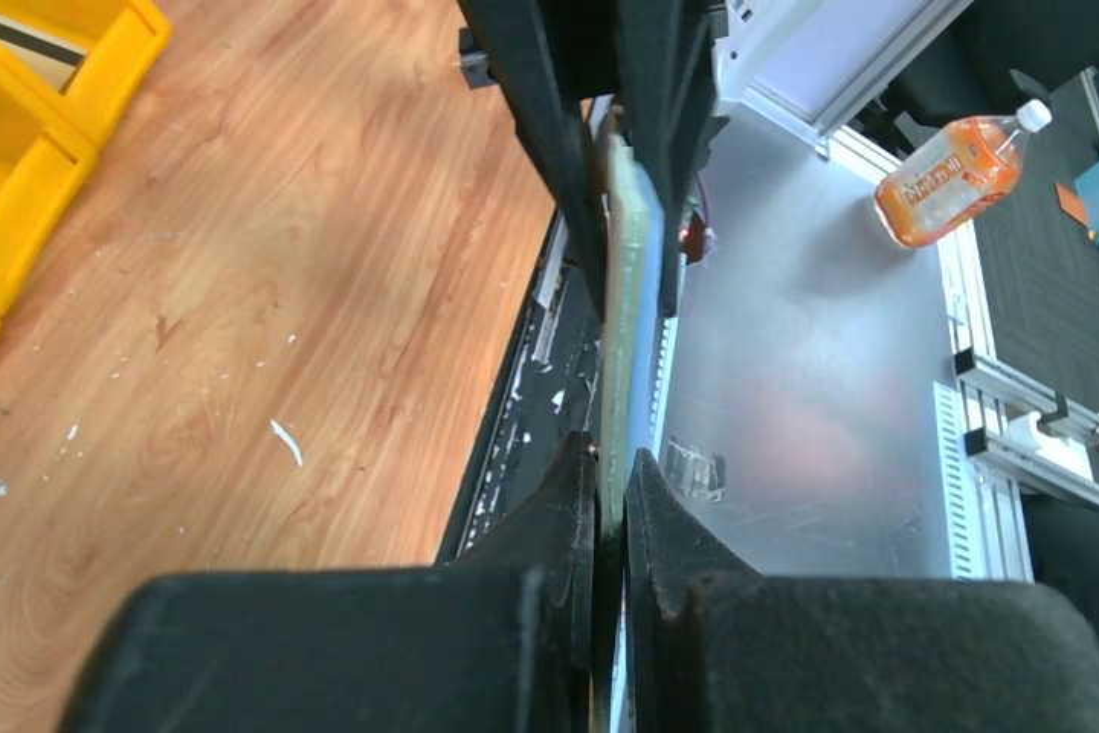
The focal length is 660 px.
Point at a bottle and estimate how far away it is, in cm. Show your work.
Position in the image: (960, 171)
Edge pixels: (940, 130), (992, 204)
Apparent size = √((992 − 940)² + (204 − 130)²) = 90 px
True size ≈ 10.4 cm
Distance = focal length × true size ÷ apparent size = 660 × 10.4 ÷ 90 = 76.3 cm
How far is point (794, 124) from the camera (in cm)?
84.5
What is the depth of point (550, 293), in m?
0.550
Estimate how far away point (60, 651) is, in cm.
31.8
